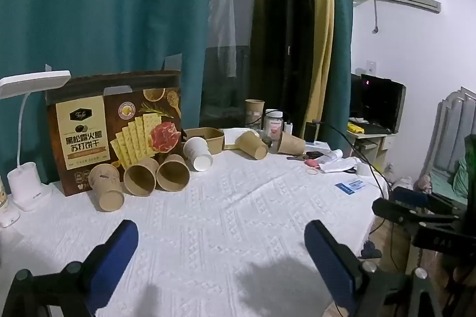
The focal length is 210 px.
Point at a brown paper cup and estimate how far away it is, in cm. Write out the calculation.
Position in the image: (174, 175)
Edge pixels: (161, 164), (186, 184)
Apparent size = sqrt((186 - 161)^2 + (184 - 164)^2) = 32 px
Actual size: about 7.6 cm
Depth = focal length * actual size / apparent size = 210 * 7.6 / 32 = 49.9 cm
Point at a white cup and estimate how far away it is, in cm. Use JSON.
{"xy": [195, 150], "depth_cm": 56.4}
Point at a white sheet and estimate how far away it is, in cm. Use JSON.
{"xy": [221, 288], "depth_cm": 25.3}
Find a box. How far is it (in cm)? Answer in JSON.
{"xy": [120, 119], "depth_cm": 43.8}
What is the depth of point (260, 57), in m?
1.285
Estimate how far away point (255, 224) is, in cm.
38.3
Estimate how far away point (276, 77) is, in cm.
125.2
